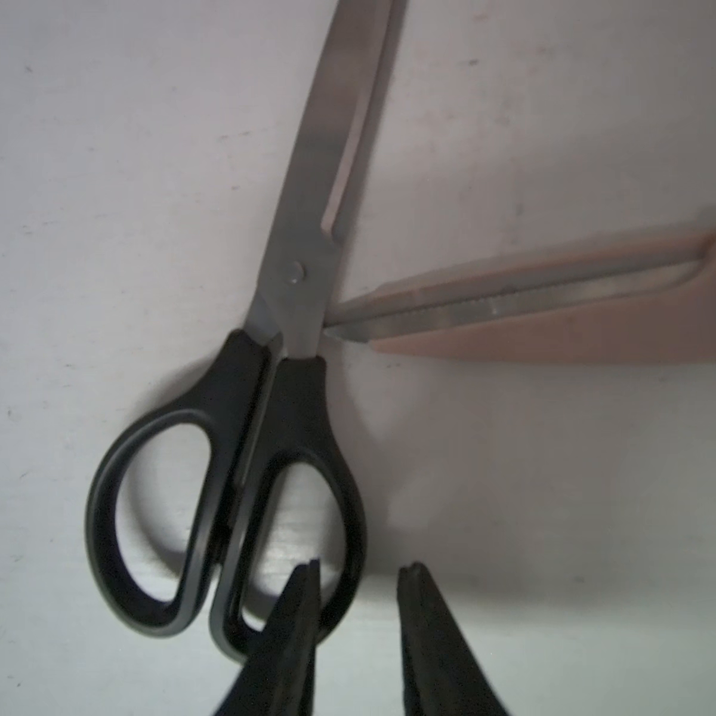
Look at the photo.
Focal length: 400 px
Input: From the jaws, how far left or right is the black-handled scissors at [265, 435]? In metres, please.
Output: left: 0.021 metres
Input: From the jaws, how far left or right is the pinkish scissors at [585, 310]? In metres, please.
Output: right: 0.049 metres
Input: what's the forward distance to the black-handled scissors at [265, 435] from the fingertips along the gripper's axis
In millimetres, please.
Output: 13 millimetres
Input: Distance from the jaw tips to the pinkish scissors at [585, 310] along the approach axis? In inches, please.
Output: 0.7 inches
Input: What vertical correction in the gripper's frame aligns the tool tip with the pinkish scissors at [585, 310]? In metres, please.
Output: up: 0.058 metres
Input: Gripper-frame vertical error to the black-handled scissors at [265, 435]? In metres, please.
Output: up: 0.031 metres
